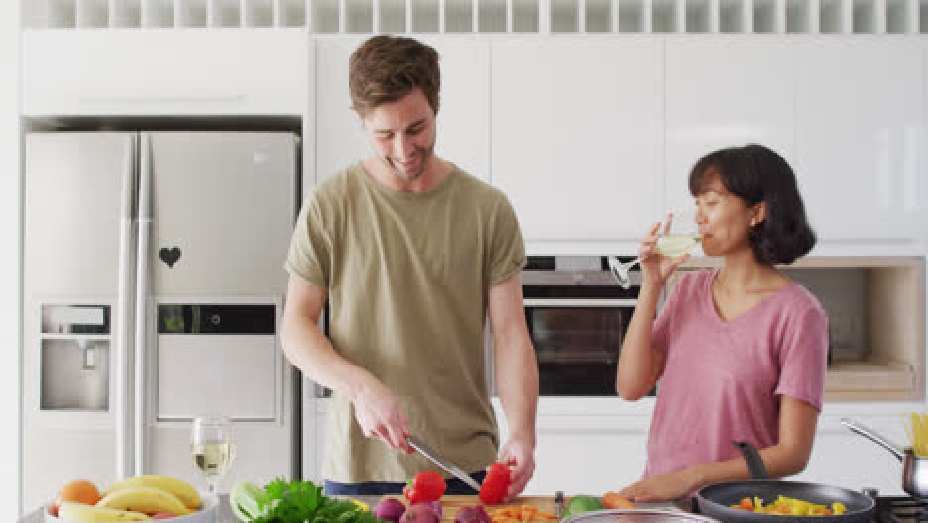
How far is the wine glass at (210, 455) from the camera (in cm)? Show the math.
Opposite edges: (212, 416), (212, 495)
True size ≈ 12.3 cm
Size in the image = 495 − 416 = 79 px
Focal length ≈ 890 px
Distance from the camera = focal length × true size ÷ size in the image = 890 × 12.3 ÷ 79 = 138.6 cm
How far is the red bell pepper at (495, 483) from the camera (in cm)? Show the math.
Opposite edges: (499, 461), (489, 505)
True size ≈ 7.5 cm
Size in the image = √((499 − 489)² + (505 − 461)²) = 45 px
Distance from the camera = focal length × true size ÷ size in the image = 890 × 7.5 ÷ 45 = 148.3 cm
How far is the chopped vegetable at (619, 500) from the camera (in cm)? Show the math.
Opposite edges: (603, 503), (633, 503)
True size ≈ 4.7 cm
Size in the image = 633 − 603 = 30 px
Distance from the camera = focal length × true size ÷ size in the image = 890 × 4.7 ÷ 30 = 139.4 cm
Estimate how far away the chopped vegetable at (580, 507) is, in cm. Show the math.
Opposite edges: (563, 511), (603, 503)
True size ≈ 6.0 cm
Size in the image = √((603 − 563)² + (511 − 503)²) = 41 px
Distance from the camera = focal length × true size ÷ size in the image = 890 × 6.0 ÷ 41 = 130.2 cm
